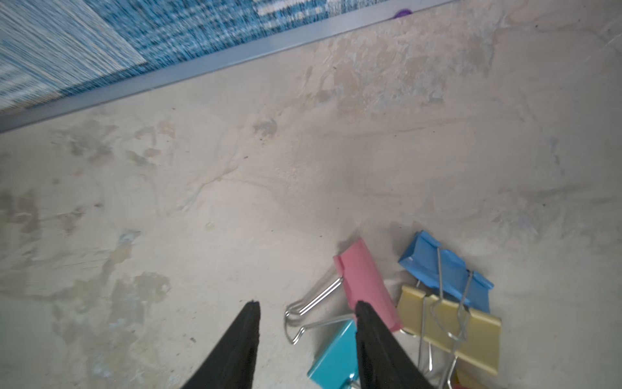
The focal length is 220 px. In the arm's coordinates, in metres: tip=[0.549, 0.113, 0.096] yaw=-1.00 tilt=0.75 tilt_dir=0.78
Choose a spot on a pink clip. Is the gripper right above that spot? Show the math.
Pink clip: pixel (366, 286)
Going straight down, the gripper lands at: (326, 292)
Gap right in the image ≈ 0.027 m
Gap up in the image ≈ 0.007 m
Image right, in the arm's axes = (cos(yaw), sin(yaw)) = (cos(-1.00), sin(-1.00)) = (0.540, -0.841)
Image up, in the arm's axes = (-sin(yaw), cos(yaw)) = (0.841, 0.540)
Move = gap right · image right + gap up · image up = 0.027 · (0.540, -0.841) + 0.007 · (0.841, 0.540) = (0.020, -0.019) m
New position = tip + move = (0.549, 0.113) + (0.020, -0.019) = (0.569, 0.094) m
Length of the move = √(0.020² + (-0.019)²) = 0.028 m
Lined up (within 0.02 m)? 0.028 ≥ 0.02, so no
